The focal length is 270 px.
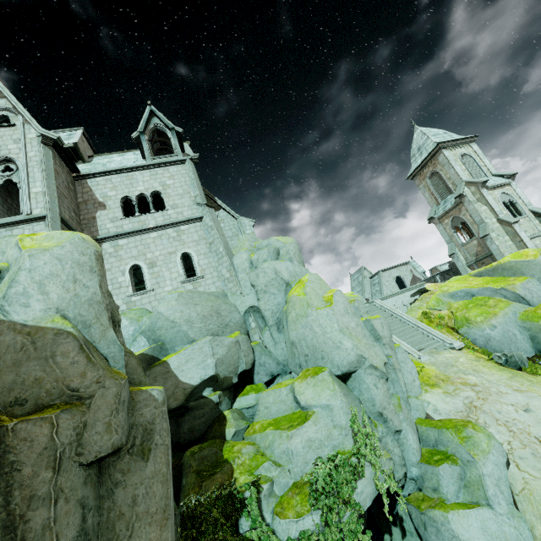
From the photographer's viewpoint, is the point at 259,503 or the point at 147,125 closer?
the point at 259,503

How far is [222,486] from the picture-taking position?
803 cm

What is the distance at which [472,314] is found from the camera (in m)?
18.6

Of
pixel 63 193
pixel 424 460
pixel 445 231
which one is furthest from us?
pixel 445 231

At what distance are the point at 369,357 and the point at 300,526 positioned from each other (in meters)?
5.88

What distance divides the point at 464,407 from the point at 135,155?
28798 mm

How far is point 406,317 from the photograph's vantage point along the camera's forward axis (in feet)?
65.6

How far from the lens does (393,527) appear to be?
10.9 m

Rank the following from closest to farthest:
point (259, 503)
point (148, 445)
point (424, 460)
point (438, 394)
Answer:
point (148, 445) → point (259, 503) → point (424, 460) → point (438, 394)

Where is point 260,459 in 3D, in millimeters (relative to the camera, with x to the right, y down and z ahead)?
(-314, 6100, 8734)

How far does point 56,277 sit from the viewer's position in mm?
5441

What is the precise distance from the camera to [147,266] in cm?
1698

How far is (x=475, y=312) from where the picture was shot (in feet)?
61.1

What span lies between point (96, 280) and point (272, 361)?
10.6 m

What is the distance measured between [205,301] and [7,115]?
1629cm

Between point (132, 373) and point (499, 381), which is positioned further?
point (499, 381)

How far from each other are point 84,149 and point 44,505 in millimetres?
27649

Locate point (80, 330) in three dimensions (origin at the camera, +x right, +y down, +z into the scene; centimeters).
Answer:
(-377, 118, 537)

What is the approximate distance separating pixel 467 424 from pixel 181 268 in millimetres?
16161

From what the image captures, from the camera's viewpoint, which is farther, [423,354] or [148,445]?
[423,354]

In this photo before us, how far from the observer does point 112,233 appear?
17.2m

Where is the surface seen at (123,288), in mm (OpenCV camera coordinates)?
(-8819, 1093, 16266)

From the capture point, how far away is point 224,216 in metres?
22.8
